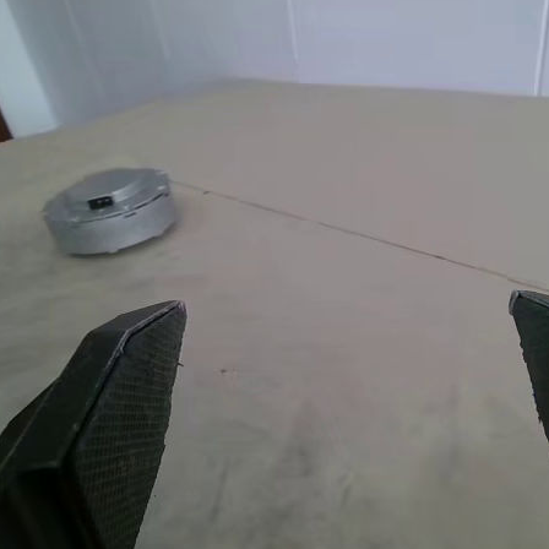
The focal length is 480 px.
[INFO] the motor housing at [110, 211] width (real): 8.9 cm
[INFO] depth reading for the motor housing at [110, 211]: 32.6 cm
